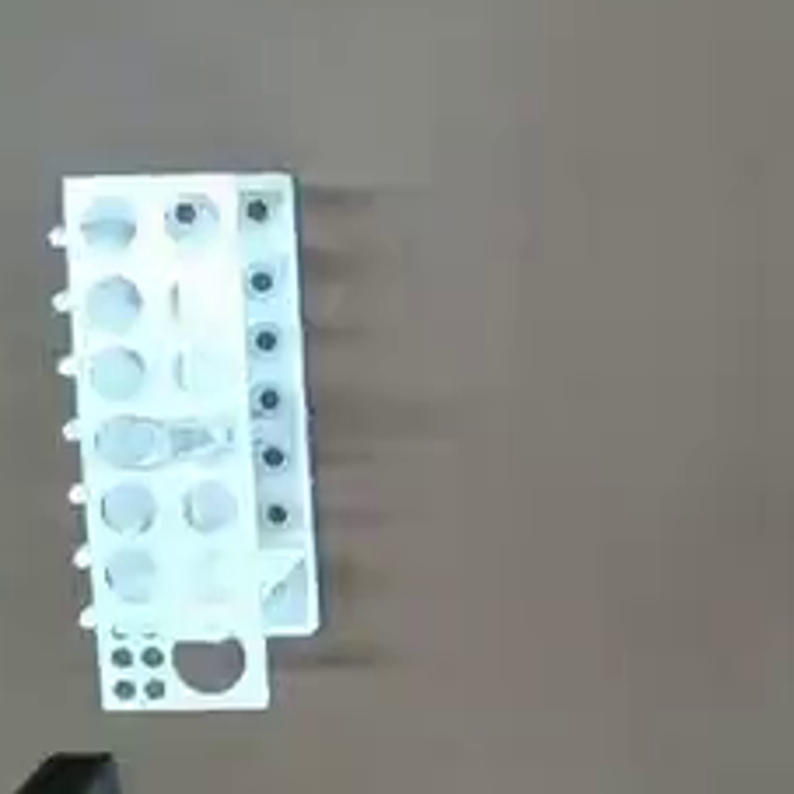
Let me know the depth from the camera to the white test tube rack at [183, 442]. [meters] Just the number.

0.557

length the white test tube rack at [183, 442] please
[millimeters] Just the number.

219

